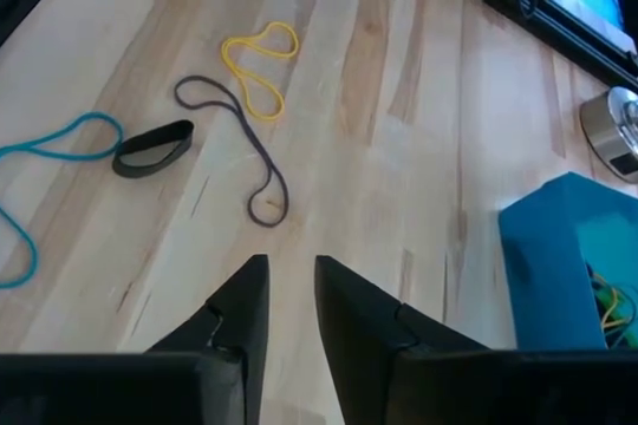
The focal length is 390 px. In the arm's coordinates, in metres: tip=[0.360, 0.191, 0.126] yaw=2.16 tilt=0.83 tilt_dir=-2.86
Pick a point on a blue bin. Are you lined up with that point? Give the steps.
Blue bin: at (571, 226)
Spot straight below the gripper: (208, 329)
Error right in the image ≈ 0.272 m
Error up in the image ≈ 0.084 m
Image right, in the arm's axes = (cos(yaw), sin(yaw)) = (cos(2.16), sin(2.16)) = (-0.556, 0.831)
Image up, in the arm's axes = (-sin(yaw), cos(yaw)) = (-0.831, -0.556)
Move = error right × image right + error up × image up = 0.272 × (-0.556, 0.831) + 0.084 × (-0.831, -0.556) = (-0.221, 0.179) m
New position = tip + move = (0.360, 0.191) + (-0.221, 0.179) = (0.139, 0.370) m
Length of the move = √((-0.221)² + 0.179²) = 0.284 m
Lined up (within 0.02 m)? 0.284 ≥ 0.02, so no
